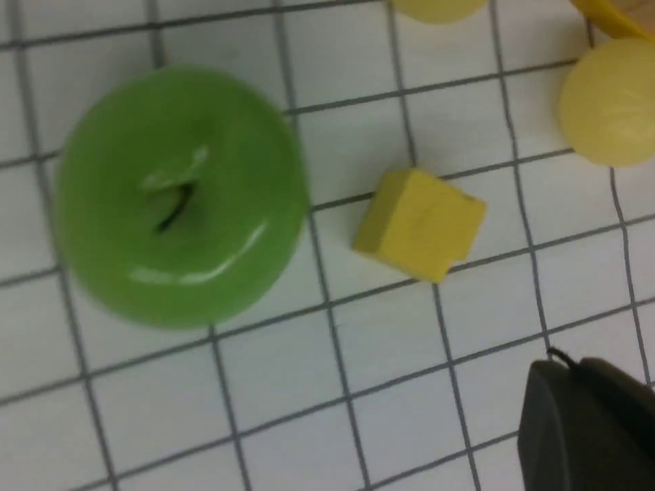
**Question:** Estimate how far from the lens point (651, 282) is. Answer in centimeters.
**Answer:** Approximately 28.5 cm

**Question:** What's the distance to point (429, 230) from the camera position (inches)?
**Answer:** Approximately 8.9 in

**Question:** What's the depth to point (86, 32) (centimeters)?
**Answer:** Approximately 22.9 cm

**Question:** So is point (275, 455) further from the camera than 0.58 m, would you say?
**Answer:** No

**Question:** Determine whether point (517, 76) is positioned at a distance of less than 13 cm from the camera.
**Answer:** No

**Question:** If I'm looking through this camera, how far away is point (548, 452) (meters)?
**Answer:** Approximately 0.098 m

